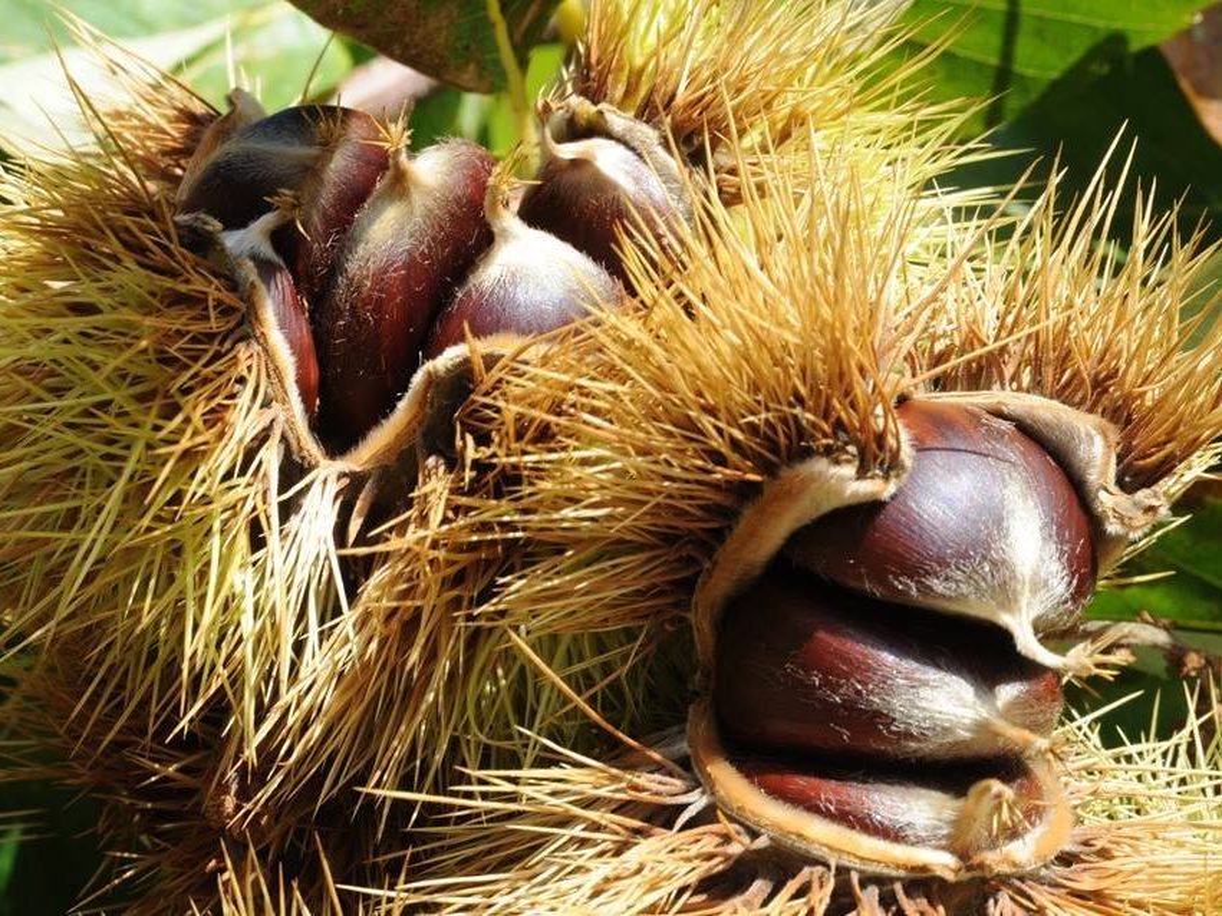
Please give distance of the brown chestnut seen at (872, 678) from point (142, 366).
(A) 41 millimetres
(B) 70 millimetres
Answer: B
Please give distance of point (992, 368) from point (437, 554).
(A) 53 millimetres
(B) 32 millimetres
Answer: A
What is the distance between the camera and point (651, 405)?
(A) 186 millimetres
(B) 111 millimetres
Answer: A
In this photo, does the brown chestnut seen at (872, 678) lie less than 300 millimetres from the point the shot was taken from?
(A) No
(B) Yes
Answer: B
Is point (437, 554) nearer than 250 millimetres to the camera or not?
(A) No
(B) Yes
Answer: B
Estimate the distance between the camera and point (142, 366).
(A) 342 millimetres
(B) 198 millimetres
Answer: B
Does point (992, 368) sit beyond the 400 millimetres mark from the camera?
(A) No
(B) Yes
Answer: A
